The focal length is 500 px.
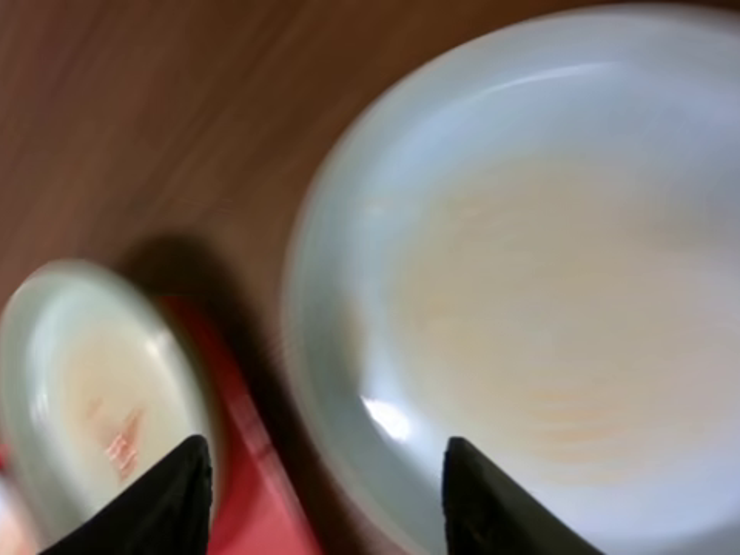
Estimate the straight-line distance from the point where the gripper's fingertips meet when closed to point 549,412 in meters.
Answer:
0.110

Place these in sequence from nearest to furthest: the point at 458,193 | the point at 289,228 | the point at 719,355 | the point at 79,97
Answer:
1. the point at 719,355
2. the point at 458,193
3. the point at 289,228
4. the point at 79,97

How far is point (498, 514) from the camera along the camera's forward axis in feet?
0.220

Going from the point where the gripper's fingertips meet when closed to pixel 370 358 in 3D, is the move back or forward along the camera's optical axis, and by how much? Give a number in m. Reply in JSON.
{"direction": "forward", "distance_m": 0.112}

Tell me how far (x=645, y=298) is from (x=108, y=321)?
0.254 m

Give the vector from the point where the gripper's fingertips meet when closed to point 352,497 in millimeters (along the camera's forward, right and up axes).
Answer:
(122, 1, -61)

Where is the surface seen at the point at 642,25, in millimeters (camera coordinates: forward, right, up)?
(162, 84, 79)

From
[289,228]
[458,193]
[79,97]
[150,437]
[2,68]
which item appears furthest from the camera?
[2,68]

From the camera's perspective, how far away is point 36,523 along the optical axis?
1.037 feet

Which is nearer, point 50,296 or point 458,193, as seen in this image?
point 458,193

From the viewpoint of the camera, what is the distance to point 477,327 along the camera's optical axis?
0.190 metres

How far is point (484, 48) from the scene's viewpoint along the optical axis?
18.1 centimetres

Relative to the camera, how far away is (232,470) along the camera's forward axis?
246 millimetres

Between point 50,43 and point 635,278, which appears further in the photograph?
point 50,43

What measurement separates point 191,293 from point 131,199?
0.076 meters

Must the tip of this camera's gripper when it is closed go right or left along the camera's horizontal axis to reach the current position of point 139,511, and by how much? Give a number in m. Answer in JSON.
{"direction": "left", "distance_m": 0.021}

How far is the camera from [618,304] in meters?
0.168

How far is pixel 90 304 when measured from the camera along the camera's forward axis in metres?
0.266

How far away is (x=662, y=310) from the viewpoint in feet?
0.535

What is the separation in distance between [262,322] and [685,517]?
6.95 inches

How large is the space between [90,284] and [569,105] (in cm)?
23.8

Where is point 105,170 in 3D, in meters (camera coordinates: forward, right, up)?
(0.302, -0.167, 0.068)

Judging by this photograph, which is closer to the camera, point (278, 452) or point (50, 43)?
point (278, 452)

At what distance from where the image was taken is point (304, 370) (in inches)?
8.42

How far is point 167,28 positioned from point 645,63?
0.782 feet

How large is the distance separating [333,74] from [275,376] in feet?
0.464

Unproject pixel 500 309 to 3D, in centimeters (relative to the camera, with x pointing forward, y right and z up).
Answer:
(18.6, 4.7, -1.1)
